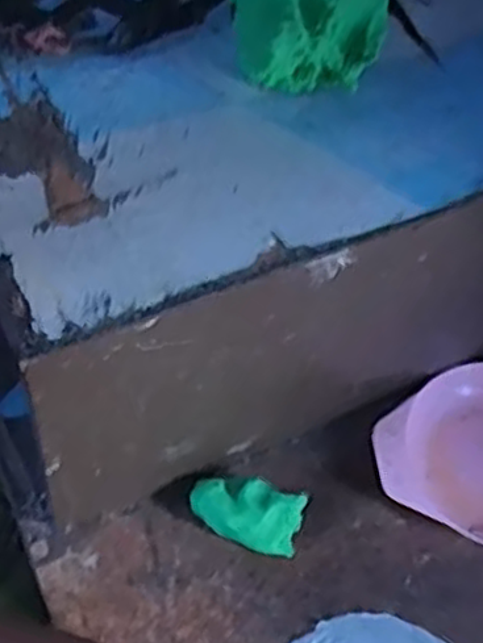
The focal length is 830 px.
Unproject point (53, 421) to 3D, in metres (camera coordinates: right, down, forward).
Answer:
(-0.100, 0.053, 0.432)

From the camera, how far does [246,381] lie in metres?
0.51

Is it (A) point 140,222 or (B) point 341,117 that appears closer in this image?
(A) point 140,222

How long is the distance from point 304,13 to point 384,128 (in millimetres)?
76

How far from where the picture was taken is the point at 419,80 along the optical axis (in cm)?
51.3

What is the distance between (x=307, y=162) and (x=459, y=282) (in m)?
0.14

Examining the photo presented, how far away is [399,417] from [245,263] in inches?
10.03

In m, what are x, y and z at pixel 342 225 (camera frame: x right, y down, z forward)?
(0.051, -0.048, 0.444)

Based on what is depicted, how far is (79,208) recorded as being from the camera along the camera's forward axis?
43.0 cm

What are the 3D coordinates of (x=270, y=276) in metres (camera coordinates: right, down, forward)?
(0.013, -0.022, 0.423)

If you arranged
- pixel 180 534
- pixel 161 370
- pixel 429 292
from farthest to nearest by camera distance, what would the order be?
pixel 180 534 > pixel 429 292 > pixel 161 370

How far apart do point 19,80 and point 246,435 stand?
0.908 feet

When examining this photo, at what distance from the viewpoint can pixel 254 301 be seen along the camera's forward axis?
1.416 feet

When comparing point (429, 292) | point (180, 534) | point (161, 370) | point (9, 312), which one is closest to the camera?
point (9, 312)

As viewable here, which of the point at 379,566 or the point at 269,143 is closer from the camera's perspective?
the point at 269,143

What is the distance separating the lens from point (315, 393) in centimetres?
58.8

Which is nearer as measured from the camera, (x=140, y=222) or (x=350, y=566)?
(x=140, y=222)

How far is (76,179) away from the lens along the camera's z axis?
44.0cm

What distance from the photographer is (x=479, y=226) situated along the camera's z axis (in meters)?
0.48

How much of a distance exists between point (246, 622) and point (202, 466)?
110 mm

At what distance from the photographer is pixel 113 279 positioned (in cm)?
40.7

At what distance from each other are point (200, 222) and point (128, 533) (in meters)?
0.26

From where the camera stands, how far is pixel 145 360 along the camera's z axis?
1.397ft
